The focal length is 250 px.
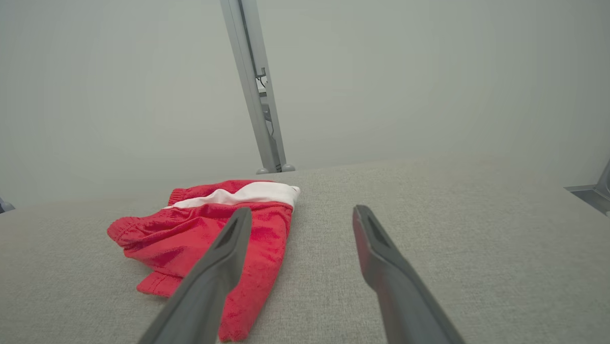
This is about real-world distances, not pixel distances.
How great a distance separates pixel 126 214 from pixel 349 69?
0.529 metres

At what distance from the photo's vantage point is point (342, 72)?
0.600 m

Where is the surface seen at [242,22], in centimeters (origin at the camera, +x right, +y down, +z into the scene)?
(-13.5, -32.3, 55.9)

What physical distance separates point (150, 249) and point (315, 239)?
157 millimetres

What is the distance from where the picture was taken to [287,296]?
0.202m

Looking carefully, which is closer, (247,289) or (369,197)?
(247,289)

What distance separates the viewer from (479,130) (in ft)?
2.152

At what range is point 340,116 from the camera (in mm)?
648

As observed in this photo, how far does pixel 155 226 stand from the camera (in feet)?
0.785

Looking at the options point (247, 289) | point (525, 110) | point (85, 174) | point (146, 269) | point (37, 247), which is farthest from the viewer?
point (85, 174)

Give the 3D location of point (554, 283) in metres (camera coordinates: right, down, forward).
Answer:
(0.199, 0.088, 0.188)

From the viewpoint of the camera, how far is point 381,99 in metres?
0.626

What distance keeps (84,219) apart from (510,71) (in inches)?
34.84

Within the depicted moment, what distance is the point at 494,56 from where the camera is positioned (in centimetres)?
57.2

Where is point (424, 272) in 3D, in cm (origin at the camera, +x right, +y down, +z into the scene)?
(10.3, 8.6, 20.9)

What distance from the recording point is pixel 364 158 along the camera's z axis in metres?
0.702

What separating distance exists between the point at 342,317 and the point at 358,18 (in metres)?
0.572

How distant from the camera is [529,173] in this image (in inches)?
13.06

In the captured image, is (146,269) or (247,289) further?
(146,269)

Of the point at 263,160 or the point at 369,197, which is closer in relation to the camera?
the point at 369,197

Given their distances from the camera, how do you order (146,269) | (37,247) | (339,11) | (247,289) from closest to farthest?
(247,289) < (146,269) < (37,247) < (339,11)

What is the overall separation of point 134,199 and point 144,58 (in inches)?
14.44

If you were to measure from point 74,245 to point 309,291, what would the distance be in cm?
31.1
